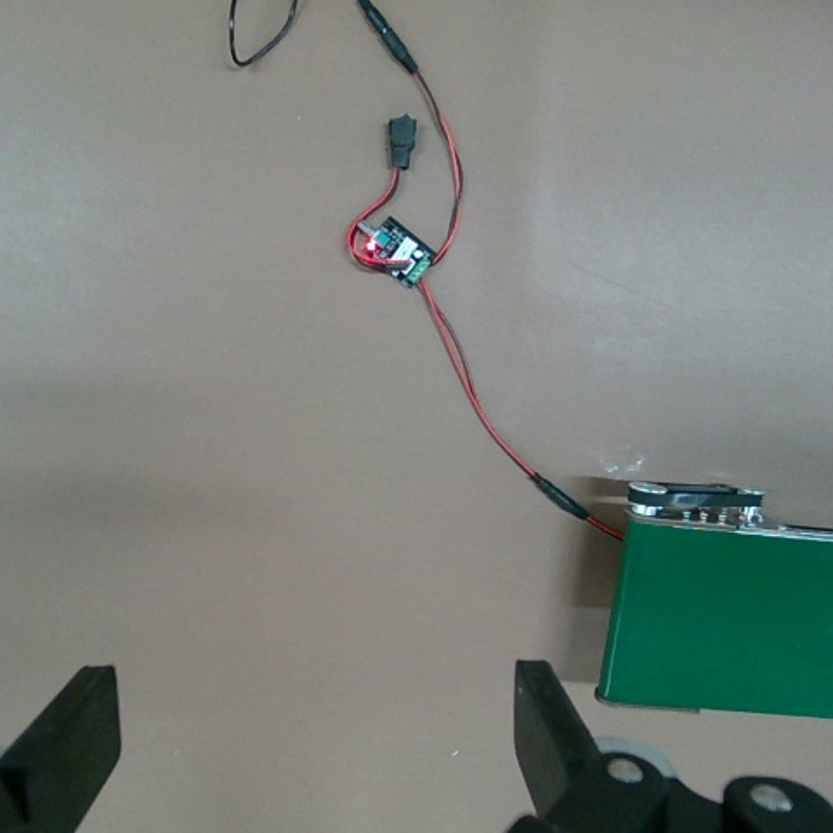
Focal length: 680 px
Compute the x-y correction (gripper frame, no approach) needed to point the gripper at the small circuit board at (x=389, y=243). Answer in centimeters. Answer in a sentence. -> The gripper should go 3.1 centimetres right and 17.2 centimetres up.
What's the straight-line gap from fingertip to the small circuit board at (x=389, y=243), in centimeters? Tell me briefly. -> approx 42.3 centimetres
